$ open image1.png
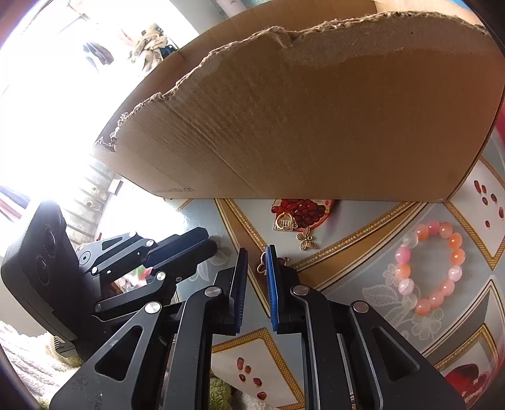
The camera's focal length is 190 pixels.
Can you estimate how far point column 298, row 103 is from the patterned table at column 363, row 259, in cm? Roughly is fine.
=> About 9cm apart.
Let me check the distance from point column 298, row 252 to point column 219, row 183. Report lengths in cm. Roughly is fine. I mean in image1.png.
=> Estimated: 8cm.
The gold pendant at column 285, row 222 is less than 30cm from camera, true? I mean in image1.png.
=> Yes
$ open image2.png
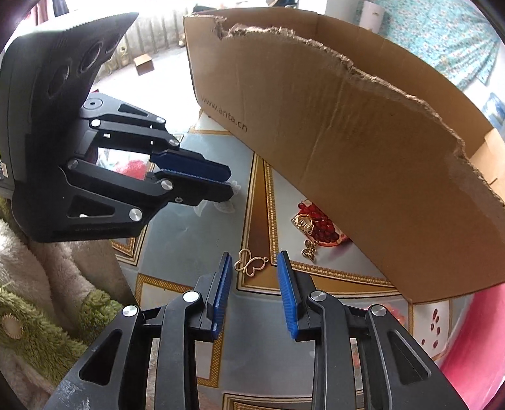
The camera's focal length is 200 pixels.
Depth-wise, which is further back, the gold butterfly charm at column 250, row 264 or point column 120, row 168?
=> I'd go with point column 120, row 168.
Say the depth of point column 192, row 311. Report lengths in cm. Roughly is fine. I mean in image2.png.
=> Close to 7cm.
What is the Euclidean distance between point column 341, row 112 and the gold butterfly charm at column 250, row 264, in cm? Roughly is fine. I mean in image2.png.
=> Around 11cm, point to point.
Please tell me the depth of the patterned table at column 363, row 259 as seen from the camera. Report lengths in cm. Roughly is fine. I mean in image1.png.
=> Around 10cm.
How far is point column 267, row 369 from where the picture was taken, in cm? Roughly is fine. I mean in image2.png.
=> Estimated at 10cm.
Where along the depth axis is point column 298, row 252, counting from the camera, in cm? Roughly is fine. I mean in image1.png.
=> 12cm, roughly.
